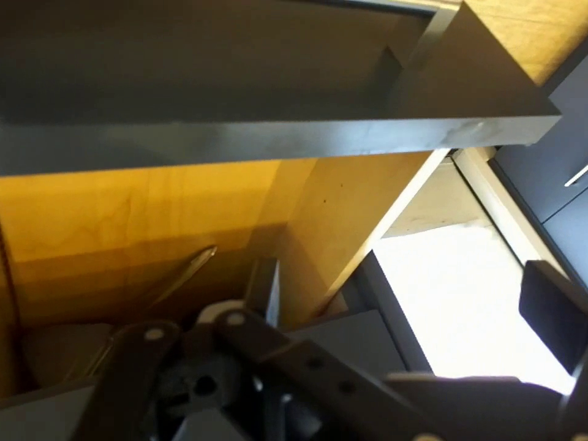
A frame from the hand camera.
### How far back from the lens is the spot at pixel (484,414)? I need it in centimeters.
About 8.3 cm from the camera.

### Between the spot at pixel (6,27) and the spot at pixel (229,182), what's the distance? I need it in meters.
approx 0.239 m

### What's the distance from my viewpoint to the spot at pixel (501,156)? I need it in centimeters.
159.6 cm.

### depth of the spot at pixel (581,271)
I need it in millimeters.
1342 mm, roughly.

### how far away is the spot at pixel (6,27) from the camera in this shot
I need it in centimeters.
Roughly 14.1 cm.

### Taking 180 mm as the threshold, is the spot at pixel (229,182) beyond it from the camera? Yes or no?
Yes

